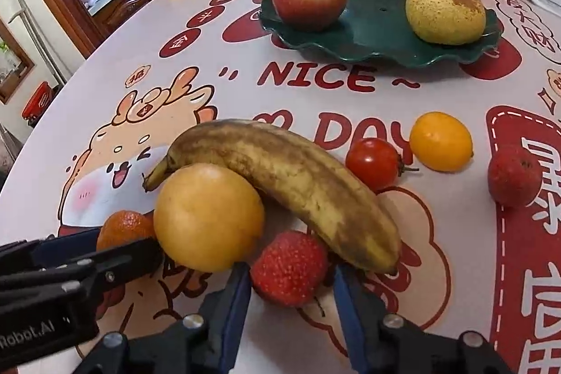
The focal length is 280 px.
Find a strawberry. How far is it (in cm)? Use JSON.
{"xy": [289, 268], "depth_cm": 10.7}
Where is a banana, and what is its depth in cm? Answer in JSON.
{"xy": [285, 182], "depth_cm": 12.3}
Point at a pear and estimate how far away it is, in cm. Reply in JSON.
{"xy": [446, 10], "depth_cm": 14.5}
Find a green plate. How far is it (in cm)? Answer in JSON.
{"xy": [380, 40], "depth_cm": 19.8}
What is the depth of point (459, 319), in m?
0.10
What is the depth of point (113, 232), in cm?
12.9
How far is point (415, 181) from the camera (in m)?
0.14
